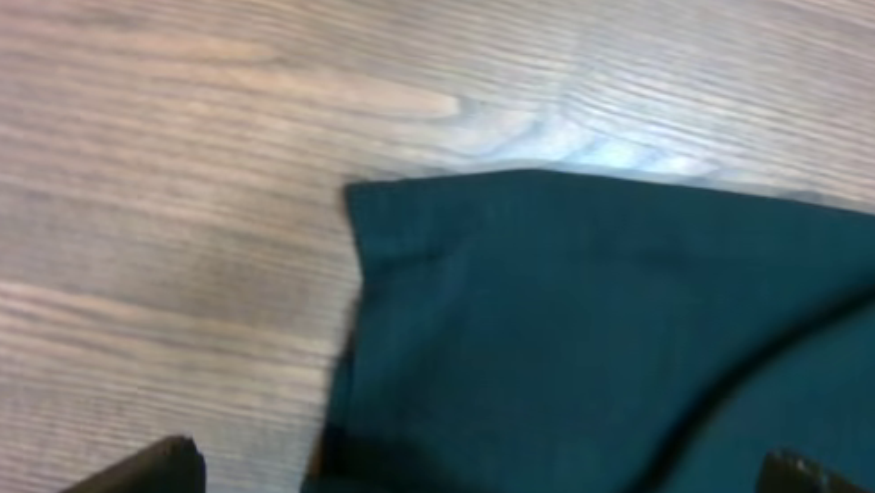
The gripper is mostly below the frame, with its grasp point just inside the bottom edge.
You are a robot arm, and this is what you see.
Q1. For alignment with the black fabric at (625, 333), is a left correction of the hand required?
A1. no

